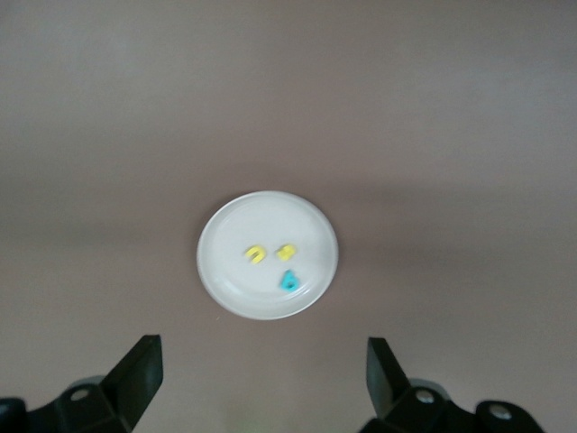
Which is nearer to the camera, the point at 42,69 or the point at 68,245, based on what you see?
the point at 42,69

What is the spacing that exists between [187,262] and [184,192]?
4.20 inches

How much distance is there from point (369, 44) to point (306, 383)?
0.535m

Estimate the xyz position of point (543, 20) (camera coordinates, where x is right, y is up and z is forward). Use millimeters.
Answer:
(328, 257, 450)

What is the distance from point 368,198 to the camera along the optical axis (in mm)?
507

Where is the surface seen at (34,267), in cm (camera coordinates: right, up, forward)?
(-38.1, -7.4, 51.3)

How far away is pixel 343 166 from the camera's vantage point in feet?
1.615

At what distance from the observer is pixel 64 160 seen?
0.472m

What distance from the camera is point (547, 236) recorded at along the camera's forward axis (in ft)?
1.765

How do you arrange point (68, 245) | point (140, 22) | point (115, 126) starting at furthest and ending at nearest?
point (68, 245), point (115, 126), point (140, 22)

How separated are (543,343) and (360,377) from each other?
31.9cm

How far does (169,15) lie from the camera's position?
1.405 ft

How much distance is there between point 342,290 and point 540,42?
0.437 m

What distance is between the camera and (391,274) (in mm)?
544

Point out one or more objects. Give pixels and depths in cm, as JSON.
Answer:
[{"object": "beige plate", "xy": [233, 271], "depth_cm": 52.5}]

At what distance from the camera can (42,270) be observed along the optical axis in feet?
1.691

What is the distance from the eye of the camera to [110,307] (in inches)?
21.18

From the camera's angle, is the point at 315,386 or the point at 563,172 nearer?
the point at 563,172
